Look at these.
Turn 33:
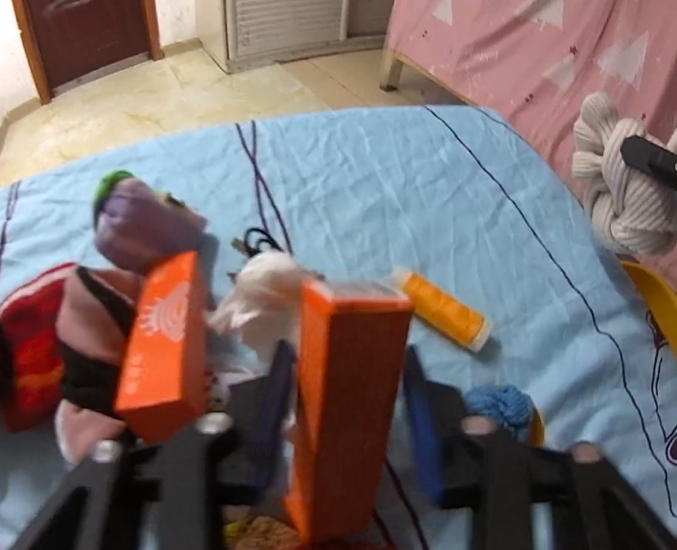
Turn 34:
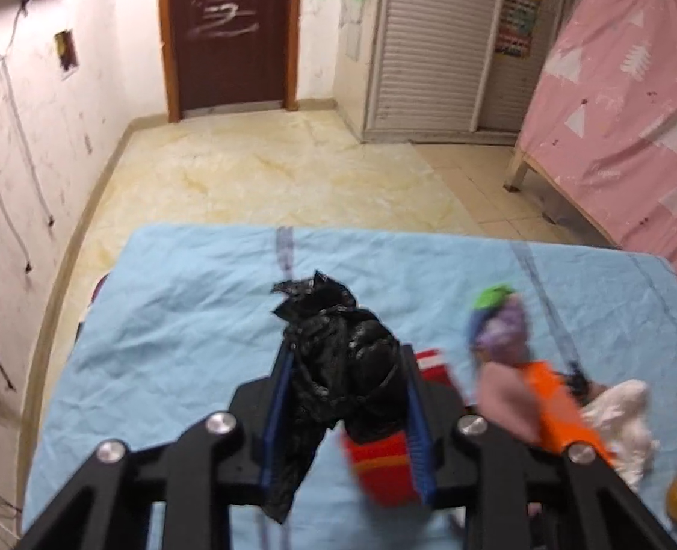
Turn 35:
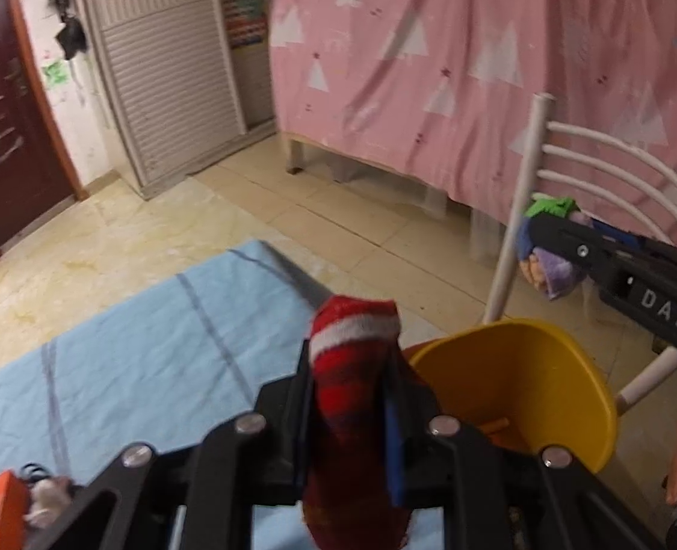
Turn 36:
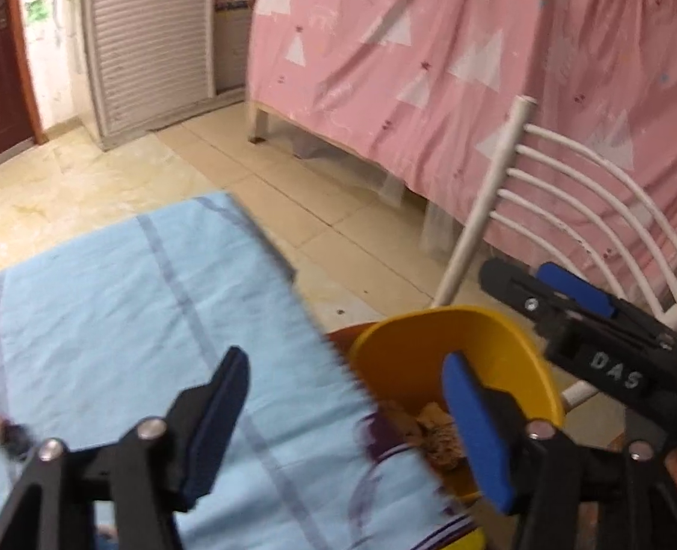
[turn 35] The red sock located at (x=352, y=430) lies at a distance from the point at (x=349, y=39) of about 152 centimetres.
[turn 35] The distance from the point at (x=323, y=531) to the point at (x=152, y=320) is 27 centimetres.
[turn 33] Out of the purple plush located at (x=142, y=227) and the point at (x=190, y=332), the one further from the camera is the purple plush located at (x=142, y=227).
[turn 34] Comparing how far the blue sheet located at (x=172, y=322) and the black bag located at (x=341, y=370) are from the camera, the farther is the blue sheet.
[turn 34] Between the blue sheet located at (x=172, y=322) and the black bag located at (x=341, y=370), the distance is 16 centimetres.
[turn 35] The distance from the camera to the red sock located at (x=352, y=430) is 9 centimetres.
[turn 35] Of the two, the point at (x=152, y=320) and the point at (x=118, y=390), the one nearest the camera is the point at (x=118, y=390).
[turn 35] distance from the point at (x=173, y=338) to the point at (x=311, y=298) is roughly 12 centimetres
